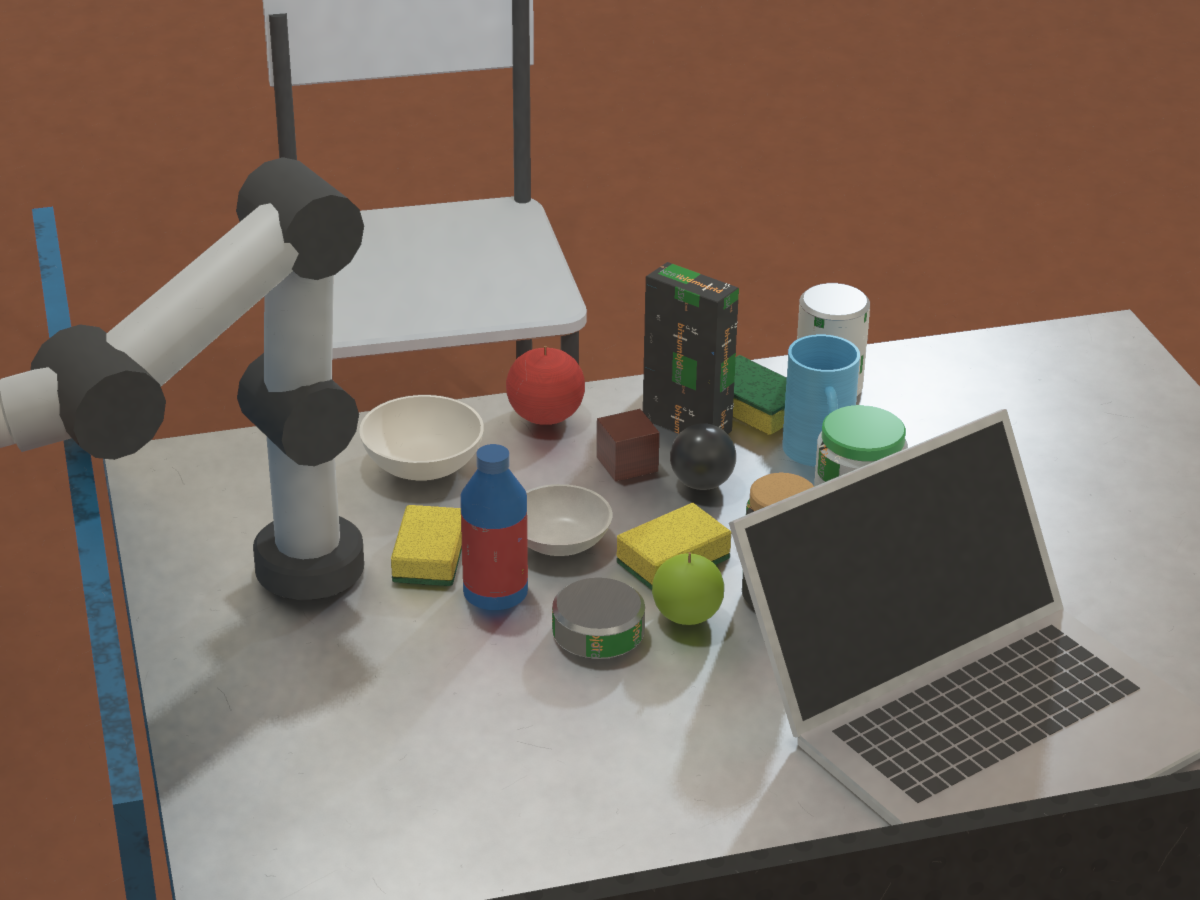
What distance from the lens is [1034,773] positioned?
196.6cm

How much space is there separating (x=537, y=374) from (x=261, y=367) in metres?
0.37

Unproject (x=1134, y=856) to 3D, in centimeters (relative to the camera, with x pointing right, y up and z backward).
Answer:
(42.3, -32.2, -183.8)

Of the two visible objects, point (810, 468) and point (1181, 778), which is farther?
point (810, 468)

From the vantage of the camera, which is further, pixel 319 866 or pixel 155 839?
pixel 155 839

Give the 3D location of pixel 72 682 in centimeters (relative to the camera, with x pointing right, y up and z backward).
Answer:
(-79.7, -35.1, -350.8)

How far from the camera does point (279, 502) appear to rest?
7.042ft

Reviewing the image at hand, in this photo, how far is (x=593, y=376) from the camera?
425.2cm

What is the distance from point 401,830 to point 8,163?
335.2 cm

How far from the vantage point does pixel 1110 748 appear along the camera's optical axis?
1993 mm

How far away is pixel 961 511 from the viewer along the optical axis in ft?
6.90

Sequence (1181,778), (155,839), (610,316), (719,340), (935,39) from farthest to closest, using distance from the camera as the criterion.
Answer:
(935,39) → (610,316) → (155,839) → (719,340) → (1181,778)

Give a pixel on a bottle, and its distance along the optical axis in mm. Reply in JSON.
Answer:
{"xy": [494, 533], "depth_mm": 2118}

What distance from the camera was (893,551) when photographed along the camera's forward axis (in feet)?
6.77

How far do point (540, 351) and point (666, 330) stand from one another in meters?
0.14

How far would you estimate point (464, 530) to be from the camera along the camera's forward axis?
2136 mm

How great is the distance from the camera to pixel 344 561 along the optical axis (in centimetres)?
217.2

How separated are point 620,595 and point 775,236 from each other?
2660mm

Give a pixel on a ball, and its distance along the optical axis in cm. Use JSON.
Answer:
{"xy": [703, 456], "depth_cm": 229.1}
